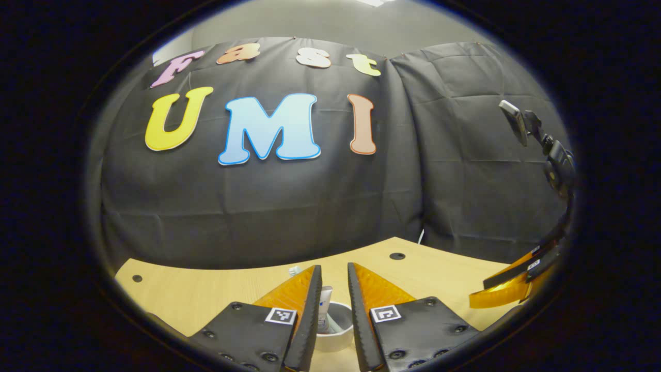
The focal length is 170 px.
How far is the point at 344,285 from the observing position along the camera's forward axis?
1.186ft

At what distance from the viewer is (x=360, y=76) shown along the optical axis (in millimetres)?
768

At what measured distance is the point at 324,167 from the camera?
0.67m

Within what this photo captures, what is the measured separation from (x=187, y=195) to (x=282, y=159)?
0.41 metres

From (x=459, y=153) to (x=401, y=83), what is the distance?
2.271 ft

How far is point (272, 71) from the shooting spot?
1.843 ft

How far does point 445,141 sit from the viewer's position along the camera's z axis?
2.267 feet

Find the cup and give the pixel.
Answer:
(335,338)

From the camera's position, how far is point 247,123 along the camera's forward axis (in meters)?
0.54

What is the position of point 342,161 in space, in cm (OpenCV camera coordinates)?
(5.2, -14.1, 69.9)

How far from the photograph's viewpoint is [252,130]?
1.808ft

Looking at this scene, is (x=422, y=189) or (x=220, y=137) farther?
(x=422, y=189)

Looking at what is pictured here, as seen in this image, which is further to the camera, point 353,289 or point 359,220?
point 359,220

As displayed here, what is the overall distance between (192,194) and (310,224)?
48.5 centimetres

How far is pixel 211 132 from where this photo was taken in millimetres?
483

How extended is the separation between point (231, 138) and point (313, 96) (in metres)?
0.42

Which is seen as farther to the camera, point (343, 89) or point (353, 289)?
point (343, 89)

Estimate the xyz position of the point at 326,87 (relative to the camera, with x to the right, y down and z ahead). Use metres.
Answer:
(-0.019, -0.590, 0.678)
